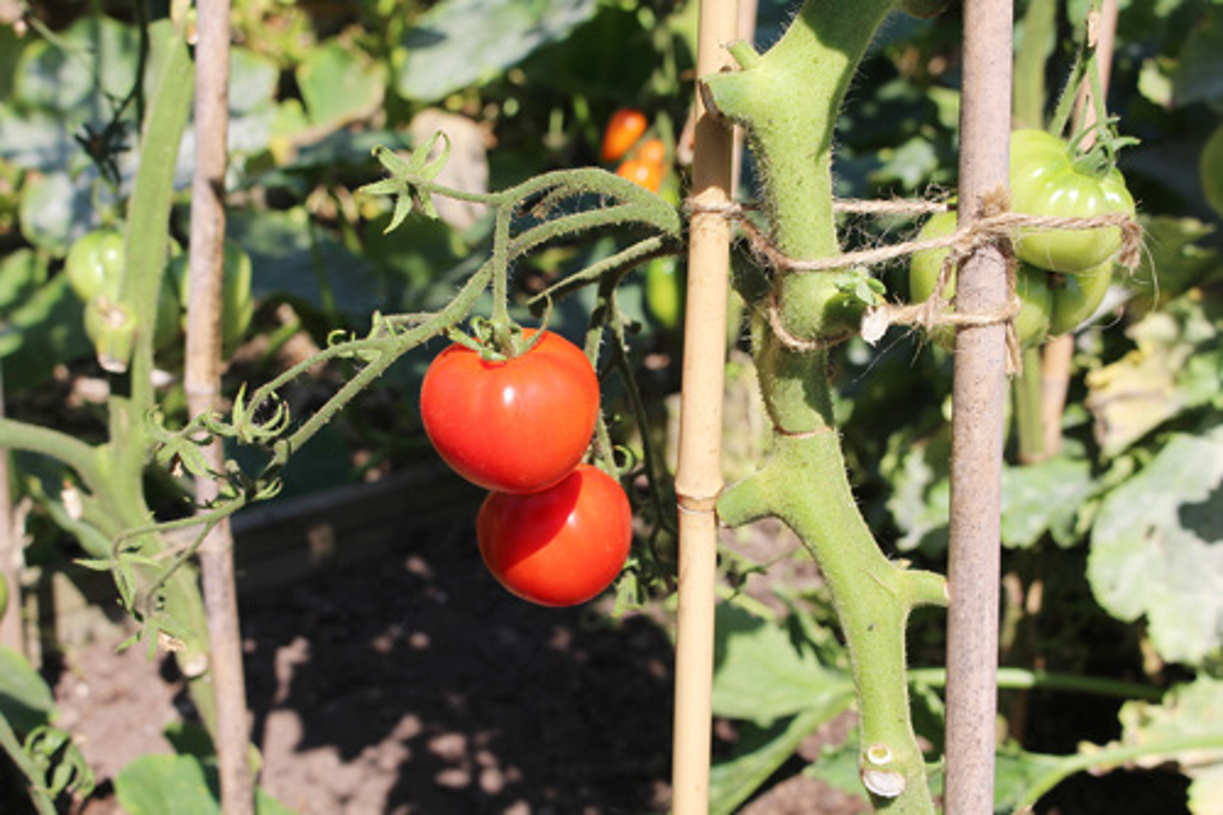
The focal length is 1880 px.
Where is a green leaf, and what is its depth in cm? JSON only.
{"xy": [179, 789], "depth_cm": 101.9}
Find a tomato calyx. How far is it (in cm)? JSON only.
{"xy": [495, 338], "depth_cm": 68.7}
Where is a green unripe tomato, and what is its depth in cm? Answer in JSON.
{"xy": [1062, 199], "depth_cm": 70.3}
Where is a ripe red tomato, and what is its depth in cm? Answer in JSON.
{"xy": [512, 414], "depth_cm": 67.2}
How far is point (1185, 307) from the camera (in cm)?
117.7
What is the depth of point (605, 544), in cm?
74.8
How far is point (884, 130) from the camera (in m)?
1.47
